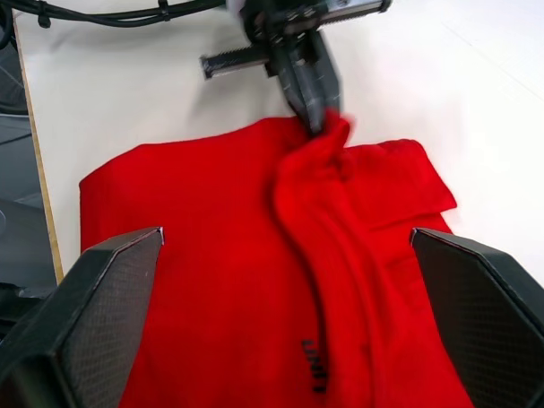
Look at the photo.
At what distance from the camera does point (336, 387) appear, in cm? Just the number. 15
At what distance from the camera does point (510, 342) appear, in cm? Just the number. 6
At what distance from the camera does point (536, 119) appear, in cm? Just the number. 28
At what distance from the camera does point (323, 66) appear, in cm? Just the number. 22
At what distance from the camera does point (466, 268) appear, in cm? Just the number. 7
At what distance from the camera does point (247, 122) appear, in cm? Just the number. 26
